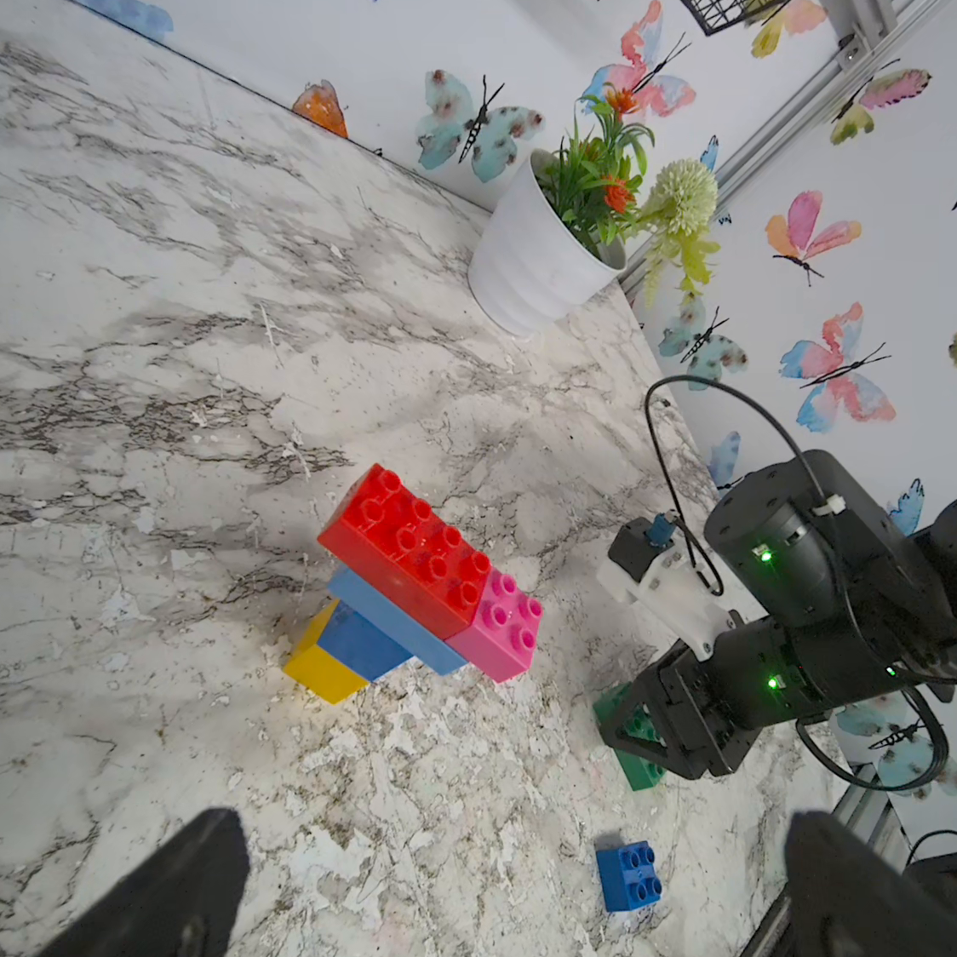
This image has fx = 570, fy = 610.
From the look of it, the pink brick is 23.4 centimetres from the camera.
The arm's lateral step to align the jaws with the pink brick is 0.4 centimetres to the left.
